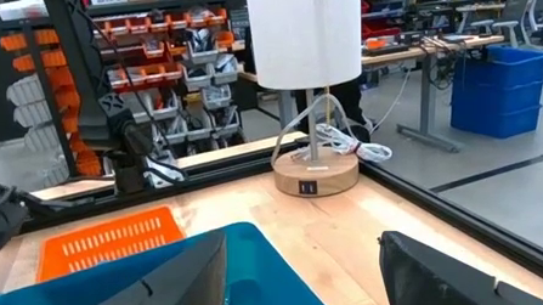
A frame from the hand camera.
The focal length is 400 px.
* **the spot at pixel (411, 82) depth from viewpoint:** 492.7 cm
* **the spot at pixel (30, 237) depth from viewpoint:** 58.2 cm
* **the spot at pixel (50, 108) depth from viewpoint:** 237.2 cm
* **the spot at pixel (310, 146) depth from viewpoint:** 65.4 cm
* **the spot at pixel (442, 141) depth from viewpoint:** 301.2 cm
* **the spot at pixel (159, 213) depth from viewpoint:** 50.0 cm
